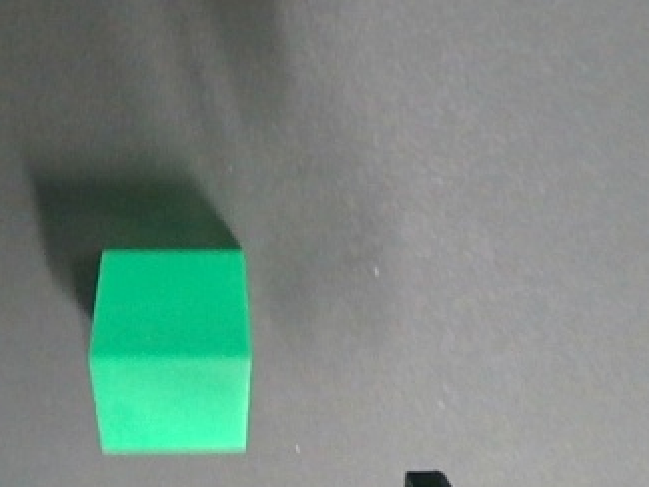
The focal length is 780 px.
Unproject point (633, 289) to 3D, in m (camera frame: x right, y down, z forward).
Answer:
(0.081, 0.012, 0.217)

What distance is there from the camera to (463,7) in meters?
0.155

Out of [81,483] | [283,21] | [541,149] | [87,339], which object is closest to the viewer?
[283,21]

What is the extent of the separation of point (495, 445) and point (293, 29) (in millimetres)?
162

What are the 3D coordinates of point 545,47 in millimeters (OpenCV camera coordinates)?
(45, -40, 164)

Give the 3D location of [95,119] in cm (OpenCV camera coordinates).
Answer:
(-4.9, -2.6, 16.0)

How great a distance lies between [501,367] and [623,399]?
0.045 metres

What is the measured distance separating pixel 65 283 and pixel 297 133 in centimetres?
7.1

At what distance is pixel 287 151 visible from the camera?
17.2 centimetres

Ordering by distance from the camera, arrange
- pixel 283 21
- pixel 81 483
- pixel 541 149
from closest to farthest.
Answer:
pixel 283 21
pixel 541 149
pixel 81 483

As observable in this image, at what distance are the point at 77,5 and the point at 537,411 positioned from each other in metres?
0.182

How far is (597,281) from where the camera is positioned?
0.212 meters

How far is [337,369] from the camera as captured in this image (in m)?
0.224

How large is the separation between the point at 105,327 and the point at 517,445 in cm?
15.2

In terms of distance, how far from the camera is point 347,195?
0.183 metres

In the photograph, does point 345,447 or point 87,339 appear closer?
point 87,339

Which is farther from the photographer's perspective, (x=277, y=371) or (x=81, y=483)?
(x=81, y=483)

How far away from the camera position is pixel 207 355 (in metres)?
0.161

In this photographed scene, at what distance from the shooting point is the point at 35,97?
155 millimetres

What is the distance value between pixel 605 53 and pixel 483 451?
142 millimetres

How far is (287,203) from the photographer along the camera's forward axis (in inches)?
7.17

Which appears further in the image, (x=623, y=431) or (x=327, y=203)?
(x=623, y=431)

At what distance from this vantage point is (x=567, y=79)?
170 millimetres
